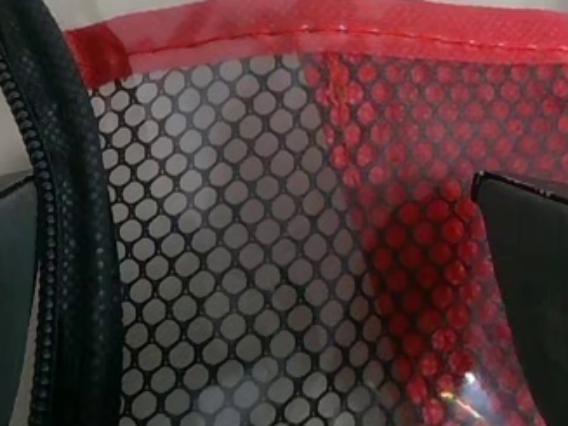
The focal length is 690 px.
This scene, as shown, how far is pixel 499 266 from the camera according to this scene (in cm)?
9.7

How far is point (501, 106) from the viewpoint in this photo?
12.0cm

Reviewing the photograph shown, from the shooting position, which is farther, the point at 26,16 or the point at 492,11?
the point at 492,11

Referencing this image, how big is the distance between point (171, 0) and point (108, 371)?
0.201 feet

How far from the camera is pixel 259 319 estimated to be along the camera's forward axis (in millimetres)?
102

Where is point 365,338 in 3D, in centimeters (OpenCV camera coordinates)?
(1.2, 1.8, 10.6)

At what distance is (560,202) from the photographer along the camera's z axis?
0.279ft

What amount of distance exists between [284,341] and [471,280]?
0.100ft

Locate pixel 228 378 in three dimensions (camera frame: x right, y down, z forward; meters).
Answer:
(-0.008, 0.023, 0.100)

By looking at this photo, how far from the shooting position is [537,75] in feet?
0.41

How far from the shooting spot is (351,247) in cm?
10.8

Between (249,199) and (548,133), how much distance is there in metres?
0.06

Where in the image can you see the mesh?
(348, 202)

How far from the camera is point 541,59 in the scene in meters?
0.13

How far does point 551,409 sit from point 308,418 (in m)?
0.03

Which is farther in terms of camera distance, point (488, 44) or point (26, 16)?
point (488, 44)

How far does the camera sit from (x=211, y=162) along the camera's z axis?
0.344ft
